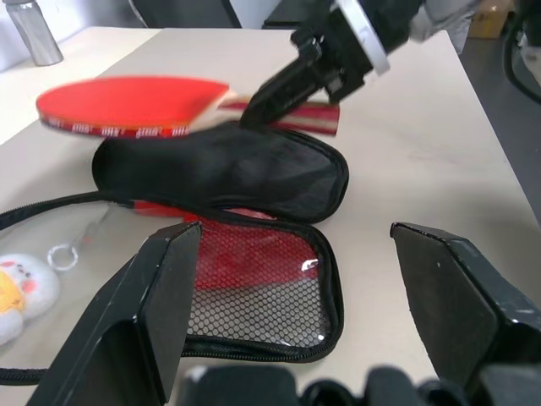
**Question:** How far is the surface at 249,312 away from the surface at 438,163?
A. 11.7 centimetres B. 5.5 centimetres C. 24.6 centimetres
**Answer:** C. 24.6 centimetres

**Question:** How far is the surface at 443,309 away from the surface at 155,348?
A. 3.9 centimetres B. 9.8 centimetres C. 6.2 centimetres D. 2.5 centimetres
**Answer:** C. 6.2 centimetres

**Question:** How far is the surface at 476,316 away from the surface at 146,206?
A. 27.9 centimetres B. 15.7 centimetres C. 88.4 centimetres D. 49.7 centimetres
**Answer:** A. 27.9 centimetres

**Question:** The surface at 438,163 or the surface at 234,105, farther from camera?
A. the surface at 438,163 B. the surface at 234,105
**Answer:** A. the surface at 438,163

